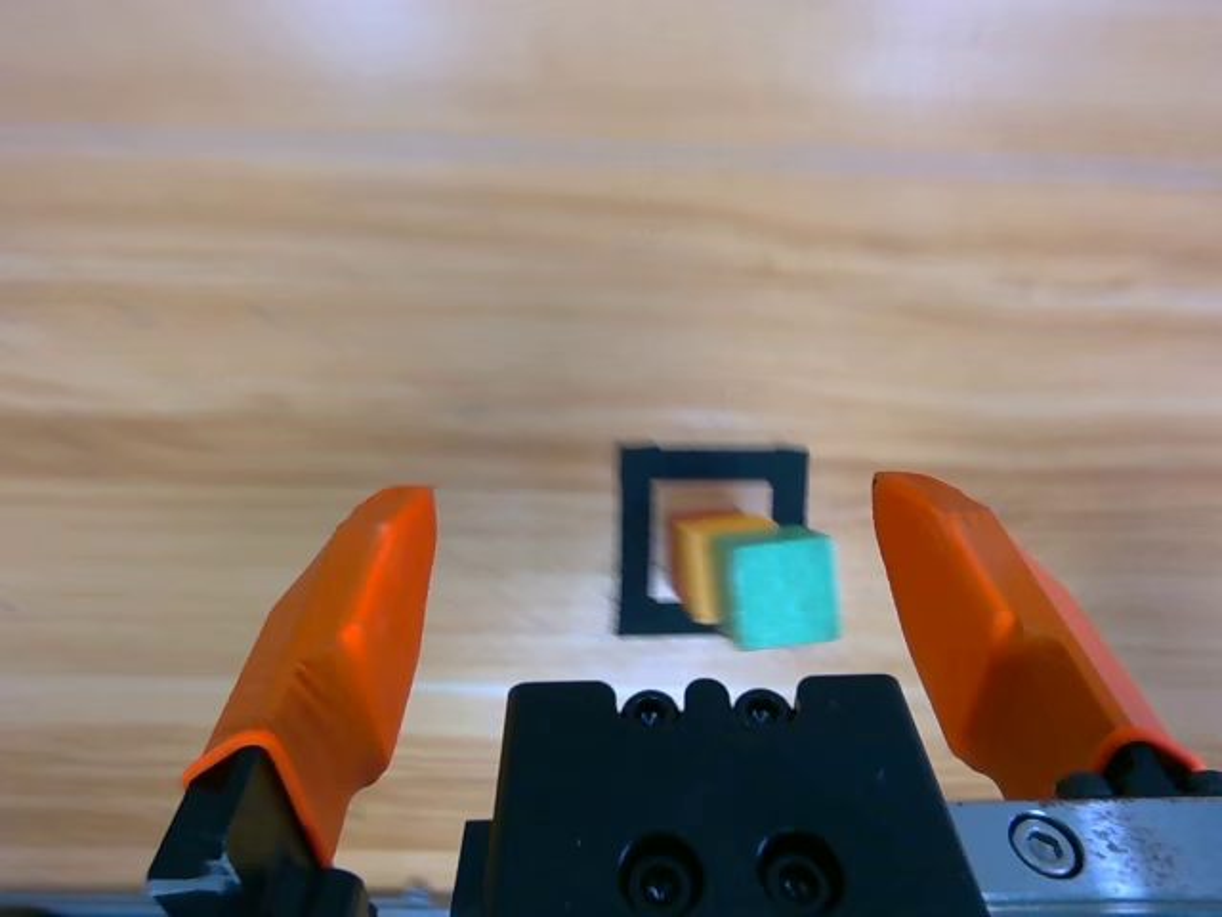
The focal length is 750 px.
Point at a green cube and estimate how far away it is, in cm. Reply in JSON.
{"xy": [778, 574], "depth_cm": 30.0}
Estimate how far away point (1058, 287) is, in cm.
37.2
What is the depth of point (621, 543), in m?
0.38
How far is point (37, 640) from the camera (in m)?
0.38
